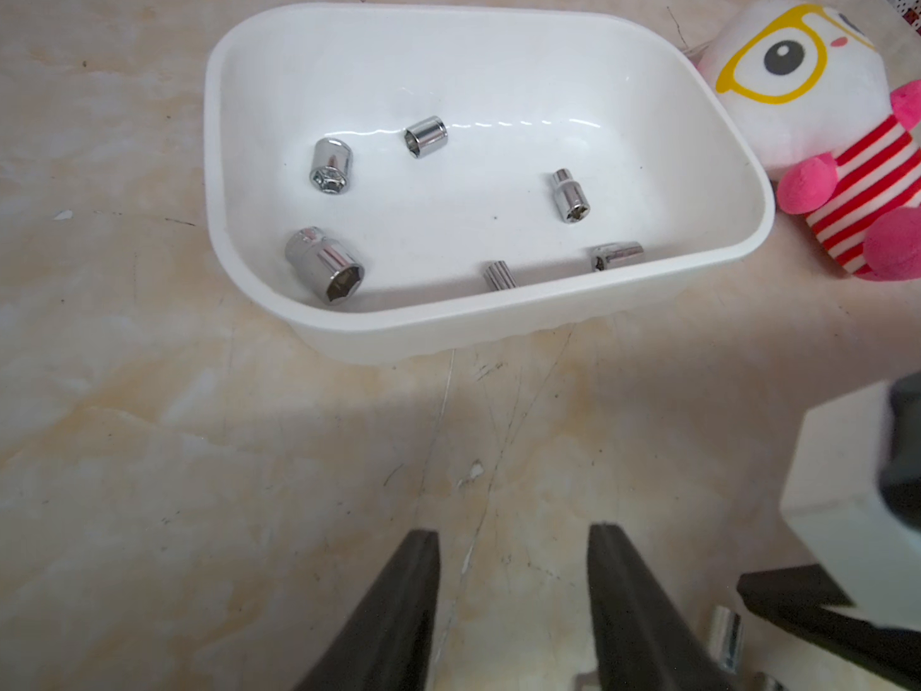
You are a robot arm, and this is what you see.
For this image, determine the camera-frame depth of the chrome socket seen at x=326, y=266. 18.9 cm
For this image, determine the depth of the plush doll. 25.5 cm
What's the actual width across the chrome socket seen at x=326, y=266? 2.3 cm
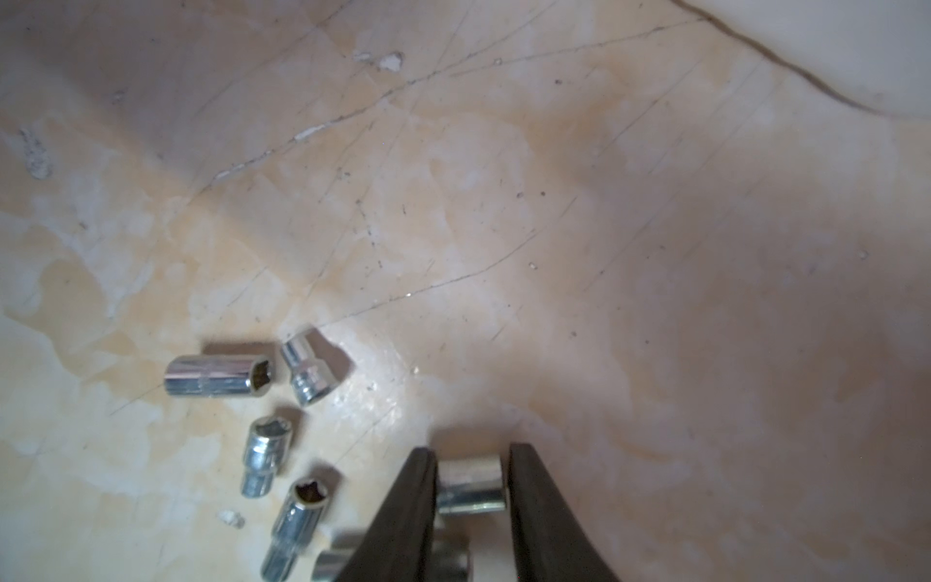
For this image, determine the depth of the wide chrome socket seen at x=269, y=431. 9.6 cm
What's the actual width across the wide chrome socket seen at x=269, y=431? 1.1 cm
